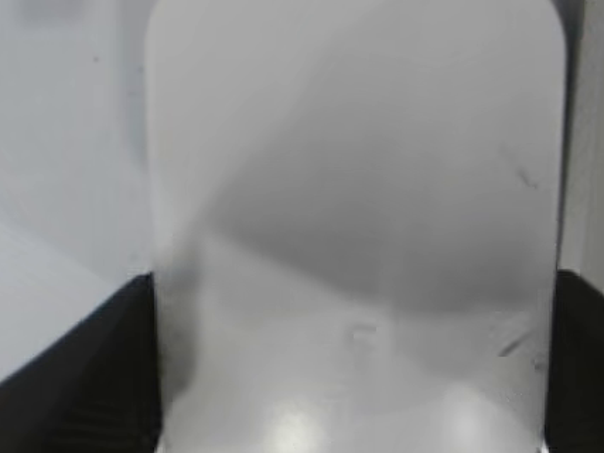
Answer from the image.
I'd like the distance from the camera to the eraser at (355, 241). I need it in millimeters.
103
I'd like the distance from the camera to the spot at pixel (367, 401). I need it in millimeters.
108
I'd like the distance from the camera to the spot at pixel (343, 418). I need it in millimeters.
109
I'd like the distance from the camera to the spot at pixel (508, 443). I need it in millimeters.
108
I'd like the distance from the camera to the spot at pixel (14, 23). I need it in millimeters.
126
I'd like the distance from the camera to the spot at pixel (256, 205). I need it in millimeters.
103
